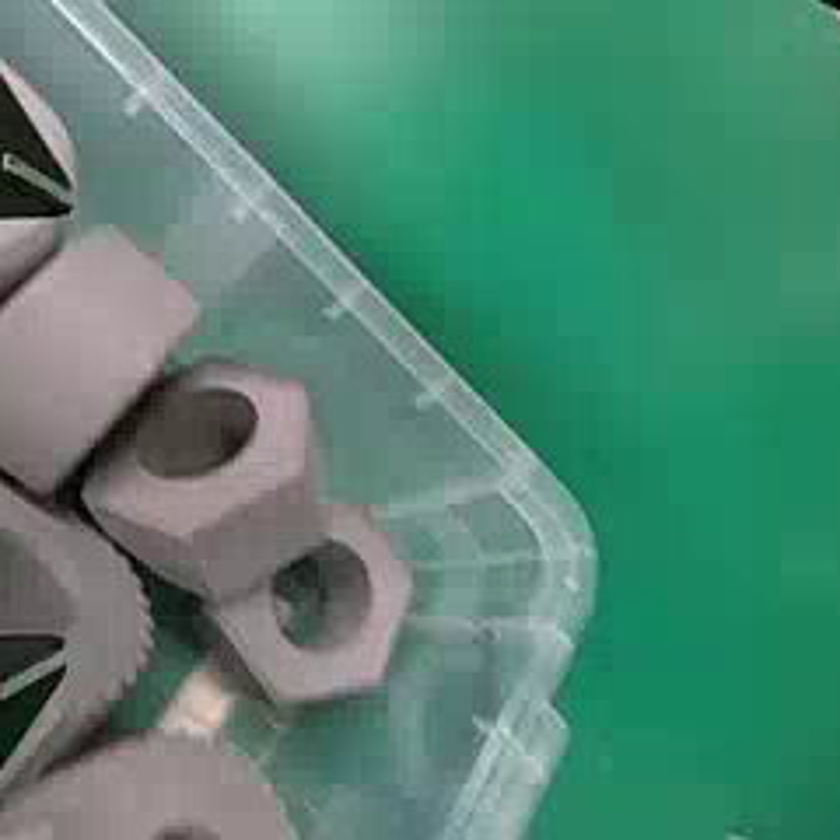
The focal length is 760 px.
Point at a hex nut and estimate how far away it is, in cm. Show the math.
Location: (204, 481)
Opposite edges: (124, 547), (310, 416)
Size in the image = √((310 - 124)² + (547 - 416)²) = 228 px
True size ≈ 8.7 cm
Depth = focal length × true size / size in the image = 760 × 8.7 / 228 = 29.0 cm
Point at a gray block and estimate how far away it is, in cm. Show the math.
Location: (54, 369)
Opposite edges: (7, 304), (125, 409)
Size in the image = √((125 - 7)² + (409 - 304)²) = 158 px
True size ≈ 5.0 cm
Depth = focal length × true size / size in the image = 760 × 5.0 / 158 = 24.1 cm
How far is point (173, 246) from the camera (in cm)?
30.4
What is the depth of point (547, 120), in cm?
58.1
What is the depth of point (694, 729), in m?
0.515
